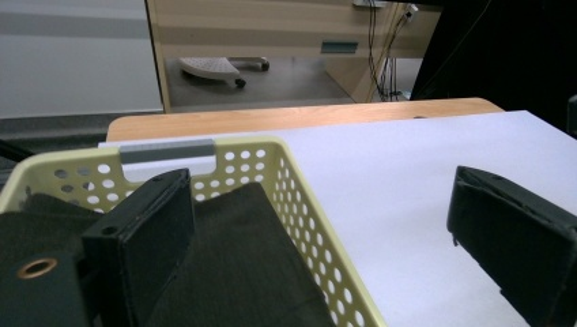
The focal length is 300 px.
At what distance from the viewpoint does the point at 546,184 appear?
0.43 meters

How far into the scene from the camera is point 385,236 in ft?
1.05

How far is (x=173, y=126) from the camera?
458 mm

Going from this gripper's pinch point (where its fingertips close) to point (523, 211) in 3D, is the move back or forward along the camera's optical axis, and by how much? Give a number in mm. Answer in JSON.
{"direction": "back", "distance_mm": 45}

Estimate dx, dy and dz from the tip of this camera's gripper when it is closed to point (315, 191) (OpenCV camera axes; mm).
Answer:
(22, 26, 246)

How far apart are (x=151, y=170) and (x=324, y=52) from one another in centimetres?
138.4

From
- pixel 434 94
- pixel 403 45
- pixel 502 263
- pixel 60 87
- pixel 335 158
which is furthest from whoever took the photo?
pixel 403 45

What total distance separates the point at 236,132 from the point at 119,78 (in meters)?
1.10

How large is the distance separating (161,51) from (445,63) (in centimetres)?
130.1

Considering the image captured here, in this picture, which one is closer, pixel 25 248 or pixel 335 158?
pixel 25 248

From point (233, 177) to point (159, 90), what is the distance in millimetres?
1247

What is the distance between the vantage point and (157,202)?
0.240 feet

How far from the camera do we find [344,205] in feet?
1.14

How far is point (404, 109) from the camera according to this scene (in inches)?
23.86

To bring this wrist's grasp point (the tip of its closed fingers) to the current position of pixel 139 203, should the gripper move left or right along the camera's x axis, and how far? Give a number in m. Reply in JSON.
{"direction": "left", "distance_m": 0.046}

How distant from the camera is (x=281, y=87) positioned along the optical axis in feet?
6.34

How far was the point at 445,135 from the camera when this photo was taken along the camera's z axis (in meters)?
0.50

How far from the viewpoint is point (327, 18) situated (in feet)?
4.71

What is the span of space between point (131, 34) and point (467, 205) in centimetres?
138.8

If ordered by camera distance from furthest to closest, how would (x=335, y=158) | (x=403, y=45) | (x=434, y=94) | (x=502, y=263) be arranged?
(x=403, y=45), (x=434, y=94), (x=335, y=158), (x=502, y=263)

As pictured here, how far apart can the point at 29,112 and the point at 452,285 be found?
5.235 feet

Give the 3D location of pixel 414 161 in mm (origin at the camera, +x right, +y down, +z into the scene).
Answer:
(184, -3, 433)

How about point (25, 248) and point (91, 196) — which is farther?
point (91, 196)

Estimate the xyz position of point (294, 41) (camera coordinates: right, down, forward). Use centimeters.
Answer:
(2.8, -60.5, 146.0)

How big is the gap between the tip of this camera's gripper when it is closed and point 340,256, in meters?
0.10

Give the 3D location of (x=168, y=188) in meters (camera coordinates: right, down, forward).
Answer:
(-0.033, 0.007, 0.080)

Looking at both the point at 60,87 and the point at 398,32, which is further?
the point at 398,32
